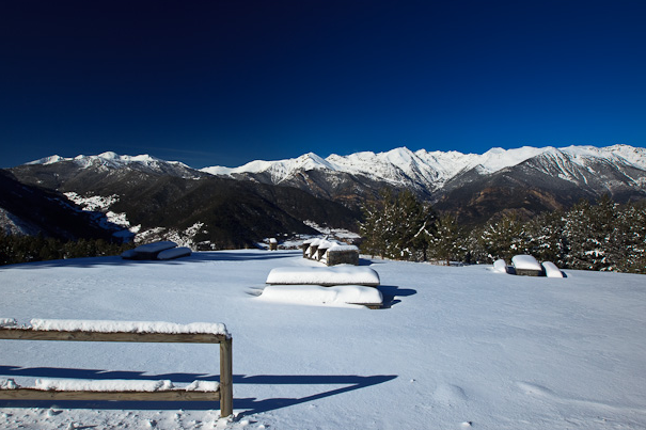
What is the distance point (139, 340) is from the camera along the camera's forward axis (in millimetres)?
4069

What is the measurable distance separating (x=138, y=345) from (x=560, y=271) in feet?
56.9

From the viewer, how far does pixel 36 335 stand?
156 inches

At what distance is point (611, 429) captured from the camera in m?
4.05

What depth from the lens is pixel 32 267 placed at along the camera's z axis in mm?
14094

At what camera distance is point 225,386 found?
4064 mm

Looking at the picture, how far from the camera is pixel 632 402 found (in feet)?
15.6

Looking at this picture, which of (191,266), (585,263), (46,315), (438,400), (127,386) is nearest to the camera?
(127,386)

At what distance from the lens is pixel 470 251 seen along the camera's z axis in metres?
58.2

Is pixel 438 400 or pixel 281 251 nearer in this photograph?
pixel 438 400

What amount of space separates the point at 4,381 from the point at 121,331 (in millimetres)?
1278

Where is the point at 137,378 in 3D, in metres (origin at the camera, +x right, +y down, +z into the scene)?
(-2.75, 2.43, 5.23)

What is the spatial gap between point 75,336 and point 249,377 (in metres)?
2.46

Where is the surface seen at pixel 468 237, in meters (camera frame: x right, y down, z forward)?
(24.06, 3.91, 59.30)

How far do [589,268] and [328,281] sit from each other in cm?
4658

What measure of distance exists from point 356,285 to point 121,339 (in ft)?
23.4

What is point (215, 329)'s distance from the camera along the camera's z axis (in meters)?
4.09

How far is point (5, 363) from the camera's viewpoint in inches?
220

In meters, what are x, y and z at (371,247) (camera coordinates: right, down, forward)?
(5.26, 3.65, 39.24)

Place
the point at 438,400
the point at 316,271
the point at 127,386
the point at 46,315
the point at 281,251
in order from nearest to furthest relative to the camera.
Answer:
the point at 127,386
the point at 438,400
the point at 46,315
the point at 316,271
the point at 281,251

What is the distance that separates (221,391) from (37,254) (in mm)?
49410

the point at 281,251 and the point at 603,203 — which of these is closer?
the point at 281,251

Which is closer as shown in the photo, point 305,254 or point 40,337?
point 40,337
